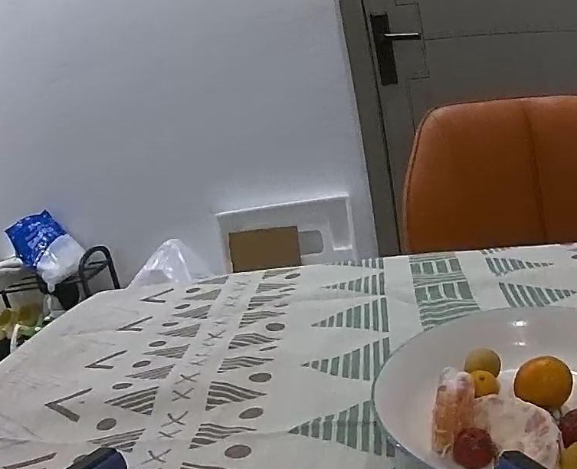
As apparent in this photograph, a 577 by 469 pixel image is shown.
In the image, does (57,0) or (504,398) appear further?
(57,0)

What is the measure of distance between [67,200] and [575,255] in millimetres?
1934

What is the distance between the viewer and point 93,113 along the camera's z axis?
1993mm

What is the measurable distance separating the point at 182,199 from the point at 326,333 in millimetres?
1575

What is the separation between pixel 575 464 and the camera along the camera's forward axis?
0.261 m

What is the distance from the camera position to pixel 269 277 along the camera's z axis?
698 millimetres

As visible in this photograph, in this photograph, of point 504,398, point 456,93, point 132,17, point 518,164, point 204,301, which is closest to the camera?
point 504,398

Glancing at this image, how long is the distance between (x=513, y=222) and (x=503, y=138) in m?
0.139

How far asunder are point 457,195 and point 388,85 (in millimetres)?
1014

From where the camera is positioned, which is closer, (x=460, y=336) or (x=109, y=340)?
(x=460, y=336)

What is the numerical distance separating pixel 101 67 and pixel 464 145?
1.502m

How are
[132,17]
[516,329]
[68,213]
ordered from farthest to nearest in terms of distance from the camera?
[68,213] > [132,17] > [516,329]

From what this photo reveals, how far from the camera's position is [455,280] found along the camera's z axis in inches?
22.46

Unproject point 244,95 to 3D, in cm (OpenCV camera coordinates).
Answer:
(-14.6, -46.7, 187.3)

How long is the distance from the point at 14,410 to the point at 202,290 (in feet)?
0.928

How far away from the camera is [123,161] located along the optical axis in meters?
2.026

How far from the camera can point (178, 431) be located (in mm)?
410

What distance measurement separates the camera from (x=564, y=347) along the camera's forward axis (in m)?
0.380

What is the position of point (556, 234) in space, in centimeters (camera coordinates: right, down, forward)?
(43.9, -1.0, 87.1)

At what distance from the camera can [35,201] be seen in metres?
2.144

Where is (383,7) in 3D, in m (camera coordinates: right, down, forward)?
(0.292, -0.729, 1.702)

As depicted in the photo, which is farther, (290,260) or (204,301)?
(290,260)

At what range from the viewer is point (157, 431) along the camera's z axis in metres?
0.416
